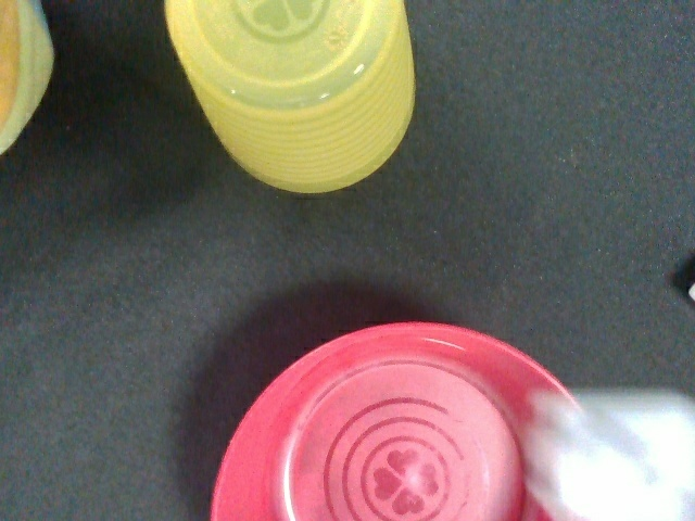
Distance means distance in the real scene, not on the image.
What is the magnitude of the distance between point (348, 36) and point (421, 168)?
8.8 centimetres

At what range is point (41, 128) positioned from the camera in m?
0.24

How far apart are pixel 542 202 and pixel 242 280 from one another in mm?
110

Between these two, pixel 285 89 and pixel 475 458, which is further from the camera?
pixel 475 458

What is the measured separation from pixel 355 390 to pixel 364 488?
0.03 meters

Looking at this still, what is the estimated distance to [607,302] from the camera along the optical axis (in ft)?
0.77

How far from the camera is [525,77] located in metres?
0.24

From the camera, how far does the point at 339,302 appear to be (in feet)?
0.77

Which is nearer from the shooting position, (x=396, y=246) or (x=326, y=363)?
(x=326, y=363)

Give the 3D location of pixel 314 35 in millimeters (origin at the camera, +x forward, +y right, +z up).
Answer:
(154, -8, 53)

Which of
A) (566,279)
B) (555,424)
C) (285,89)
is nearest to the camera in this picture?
(285,89)

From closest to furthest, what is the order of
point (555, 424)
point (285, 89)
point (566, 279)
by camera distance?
1. point (285, 89)
2. point (555, 424)
3. point (566, 279)

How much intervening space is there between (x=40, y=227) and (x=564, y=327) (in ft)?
0.62

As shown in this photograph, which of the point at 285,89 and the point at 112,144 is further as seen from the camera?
the point at 112,144

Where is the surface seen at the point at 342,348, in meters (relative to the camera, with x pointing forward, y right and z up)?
(0.202, -0.002, -0.027)

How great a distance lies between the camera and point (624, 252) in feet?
0.77

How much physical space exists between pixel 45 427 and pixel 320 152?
143mm

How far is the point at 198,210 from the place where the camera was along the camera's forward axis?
0.24m

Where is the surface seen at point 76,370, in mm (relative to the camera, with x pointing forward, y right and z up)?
(236, -96, -39)

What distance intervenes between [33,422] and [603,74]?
23.6 centimetres

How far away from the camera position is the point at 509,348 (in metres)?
0.19

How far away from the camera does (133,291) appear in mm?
236

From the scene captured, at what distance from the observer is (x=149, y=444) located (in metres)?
0.23
